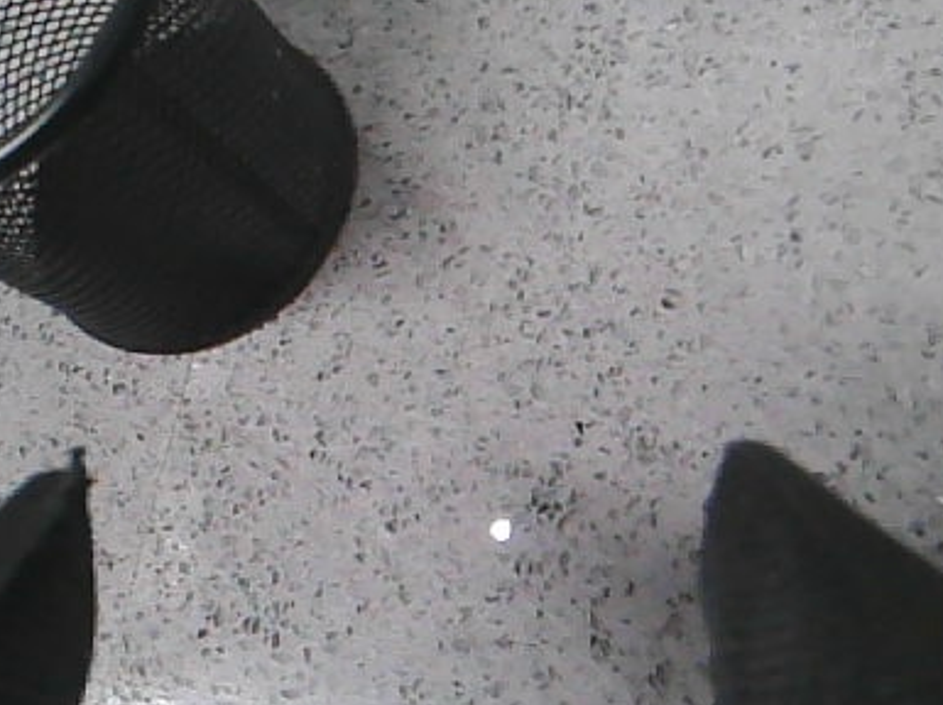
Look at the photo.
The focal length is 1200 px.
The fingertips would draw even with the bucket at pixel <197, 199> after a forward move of 111 mm.
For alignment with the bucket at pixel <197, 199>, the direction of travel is left.
